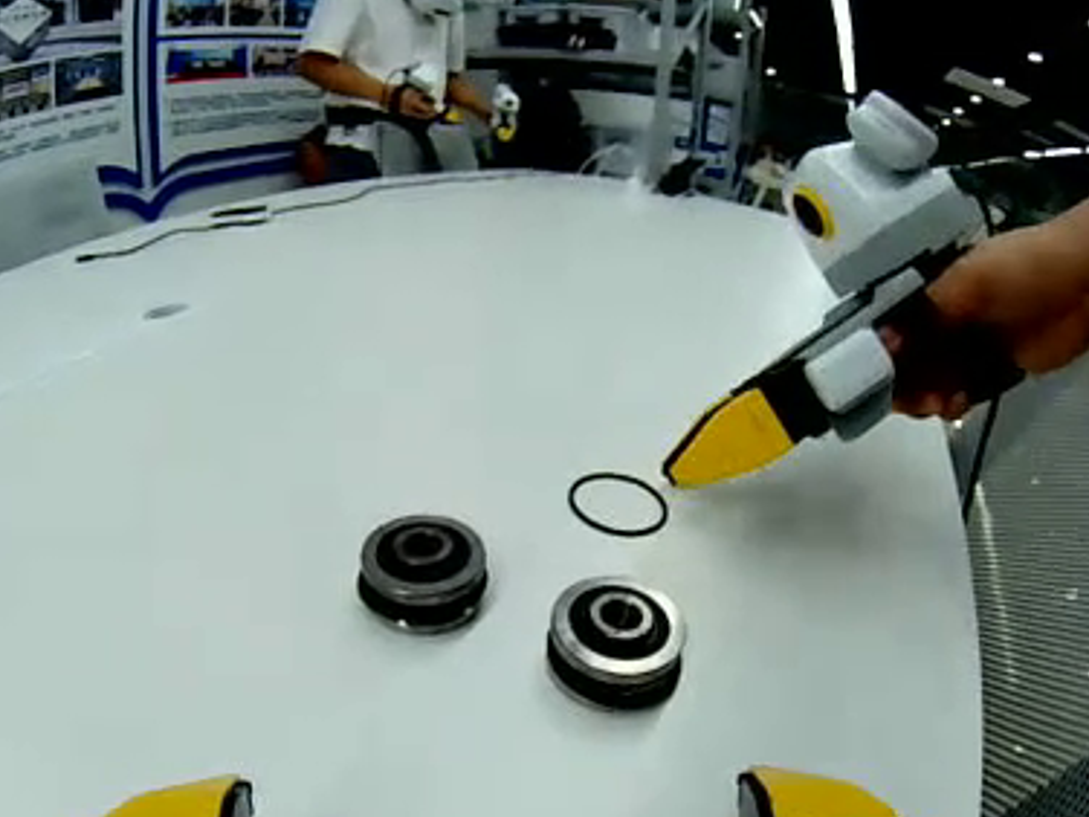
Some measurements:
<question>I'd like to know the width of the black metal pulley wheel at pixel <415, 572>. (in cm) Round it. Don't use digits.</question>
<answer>Four centimetres.</answer>
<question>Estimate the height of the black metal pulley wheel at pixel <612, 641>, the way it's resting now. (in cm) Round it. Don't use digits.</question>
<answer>Two centimetres.</answer>
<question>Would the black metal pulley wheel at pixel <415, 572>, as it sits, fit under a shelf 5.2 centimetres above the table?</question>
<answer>Yes.</answer>
